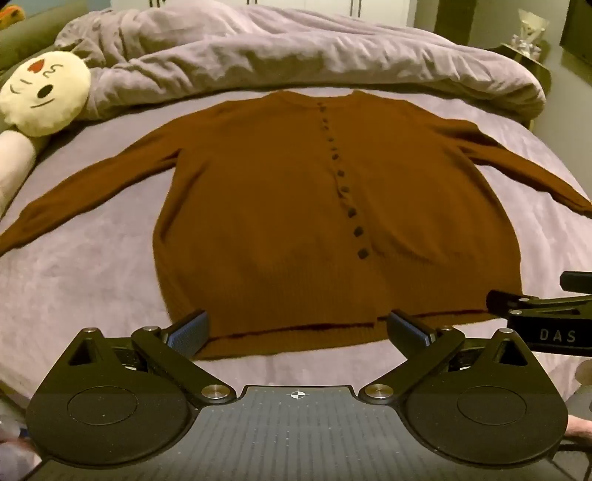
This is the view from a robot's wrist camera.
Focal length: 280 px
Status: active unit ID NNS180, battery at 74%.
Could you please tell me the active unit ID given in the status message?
It is NNS180.
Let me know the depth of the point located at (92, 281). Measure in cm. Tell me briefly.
Somewhere near 26.1 cm.
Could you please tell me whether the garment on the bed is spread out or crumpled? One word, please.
Spread
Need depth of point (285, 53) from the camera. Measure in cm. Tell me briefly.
Roughly 52.7 cm from the viewpoint.
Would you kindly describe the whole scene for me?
A brown, long-sleeved garment with a row of dark buttons is laid out on a bed with pale lilac bedding. A rumpled cover is bunched up behind it, and a cream plush toy with a smiling face sits at the left. Black gripper parts are visible in the foreground.
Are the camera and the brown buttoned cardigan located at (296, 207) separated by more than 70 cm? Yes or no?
no
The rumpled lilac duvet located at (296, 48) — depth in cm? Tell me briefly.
52.4 cm or so.
